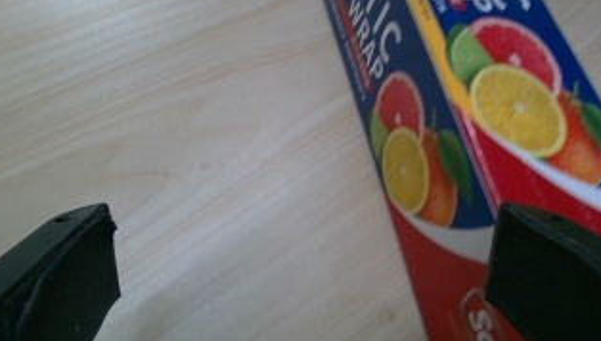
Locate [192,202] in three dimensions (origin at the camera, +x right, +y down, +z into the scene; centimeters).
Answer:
(-4.0, 1.2, 15.0)

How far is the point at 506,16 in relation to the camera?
0.141m

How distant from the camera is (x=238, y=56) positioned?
0.184m

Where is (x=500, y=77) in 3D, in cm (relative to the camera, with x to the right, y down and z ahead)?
(5.8, -2.7, 12.9)

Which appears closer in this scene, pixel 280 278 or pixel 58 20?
pixel 280 278

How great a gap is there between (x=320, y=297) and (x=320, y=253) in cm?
1.6

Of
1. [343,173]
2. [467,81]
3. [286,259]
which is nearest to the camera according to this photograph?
[467,81]

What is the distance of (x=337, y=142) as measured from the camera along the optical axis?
17.6 cm

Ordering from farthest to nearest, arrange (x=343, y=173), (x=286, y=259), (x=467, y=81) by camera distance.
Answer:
(x=343, y=173) > (x=286, y=259) > (x=467, y=81)

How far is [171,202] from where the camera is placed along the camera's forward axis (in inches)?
5.82

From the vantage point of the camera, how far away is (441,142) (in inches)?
5.14

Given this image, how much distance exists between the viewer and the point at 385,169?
164mm

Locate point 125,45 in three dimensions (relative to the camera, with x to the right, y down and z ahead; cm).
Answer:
(-7.5, -5.3, 17.3)

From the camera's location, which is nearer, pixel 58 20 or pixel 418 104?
pixel 418 104

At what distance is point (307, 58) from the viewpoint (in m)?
0.192

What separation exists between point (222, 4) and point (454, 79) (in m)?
0.118

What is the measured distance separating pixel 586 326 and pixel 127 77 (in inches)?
6.49

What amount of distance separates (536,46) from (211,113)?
11.4cm

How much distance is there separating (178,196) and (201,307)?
41mm

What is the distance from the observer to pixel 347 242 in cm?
15.7

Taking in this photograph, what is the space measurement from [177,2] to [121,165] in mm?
86

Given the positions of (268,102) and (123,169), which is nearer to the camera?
(123,169)

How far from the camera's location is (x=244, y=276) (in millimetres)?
142
